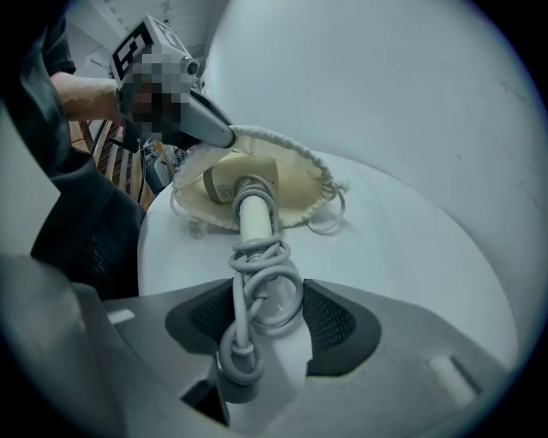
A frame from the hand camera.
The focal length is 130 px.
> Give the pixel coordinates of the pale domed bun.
Not in frame.
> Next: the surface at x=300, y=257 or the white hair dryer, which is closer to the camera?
The white hair dryer.
